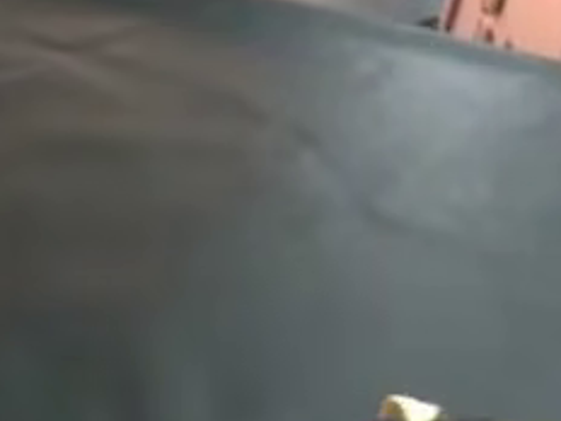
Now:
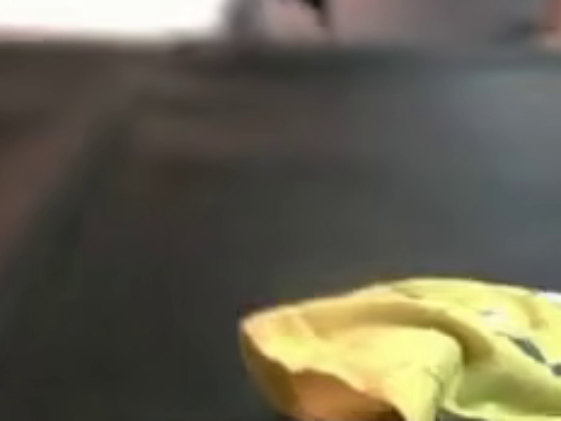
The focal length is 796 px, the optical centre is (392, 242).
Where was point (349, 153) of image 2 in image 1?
[45, 88]
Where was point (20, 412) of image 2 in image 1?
out of view
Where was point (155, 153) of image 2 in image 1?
out of view
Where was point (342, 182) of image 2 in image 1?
[12, 125]
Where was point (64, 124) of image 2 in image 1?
out of view
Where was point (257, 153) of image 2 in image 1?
out of view
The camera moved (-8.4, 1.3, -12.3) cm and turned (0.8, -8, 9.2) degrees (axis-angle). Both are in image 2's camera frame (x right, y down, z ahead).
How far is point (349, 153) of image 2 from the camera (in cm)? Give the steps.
In image 1: (45, 88)
Lens distortion: small
Without the rotation = (45, 88) rotated by (-0.8, 8, -9.2) degrees = (153, 153)
Disparity in x = 153 - 349 = -196 px
Pixels from centre = 153 - 392 = -239 px
Depth = (focal length * move right - pixels from centre * move ahead) / disparity = (796 * (-8.4) - (-239) * (-12.3)) / (-196) = (-6686.4 - 2939.7) / (-196) = -9626.1 / (-196) = 49.1 cm
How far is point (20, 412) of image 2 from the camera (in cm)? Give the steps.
In image 1: out of view, so can't triangulate
Depth: about 31.8 cm
